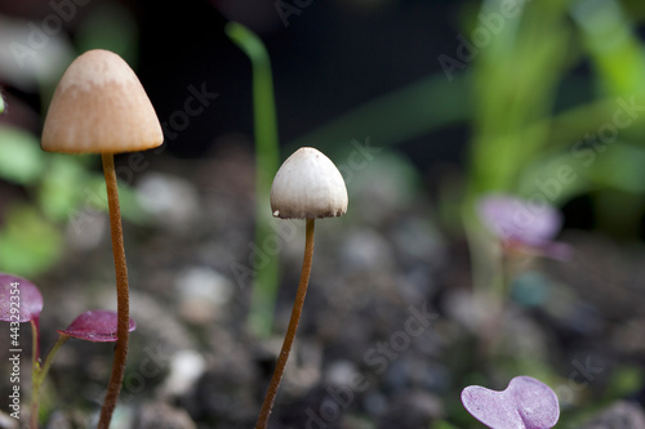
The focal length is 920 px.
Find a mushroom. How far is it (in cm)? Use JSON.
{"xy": [106, 132], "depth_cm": 12.3}
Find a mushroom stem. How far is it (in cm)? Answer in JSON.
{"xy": [120, 293], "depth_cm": 13.3}
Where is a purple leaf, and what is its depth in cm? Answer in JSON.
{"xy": [514, 405], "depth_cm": 13.7}
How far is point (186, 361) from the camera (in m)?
0.18
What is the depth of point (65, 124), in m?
0.12
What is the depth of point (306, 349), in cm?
20.2
